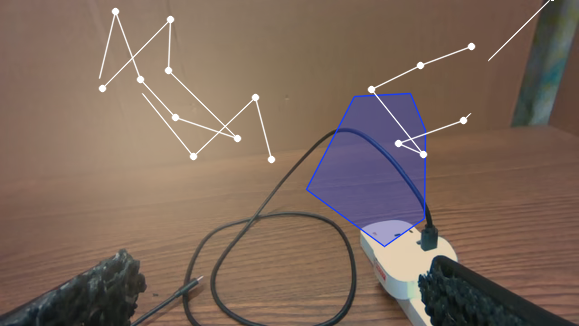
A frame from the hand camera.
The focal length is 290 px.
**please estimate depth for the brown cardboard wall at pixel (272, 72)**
0.576m

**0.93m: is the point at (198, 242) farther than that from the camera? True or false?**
false

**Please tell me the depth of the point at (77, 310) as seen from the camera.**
0.066m

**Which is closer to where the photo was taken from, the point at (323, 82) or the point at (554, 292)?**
the point at (554, 292)

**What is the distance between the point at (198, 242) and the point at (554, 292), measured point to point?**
0.392m

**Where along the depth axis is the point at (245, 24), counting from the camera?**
0.541m

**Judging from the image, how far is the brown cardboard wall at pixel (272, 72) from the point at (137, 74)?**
0.265m

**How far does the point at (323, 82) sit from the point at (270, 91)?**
0.106m

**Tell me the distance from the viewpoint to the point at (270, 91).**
0.590m

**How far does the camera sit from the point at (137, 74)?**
0.574m

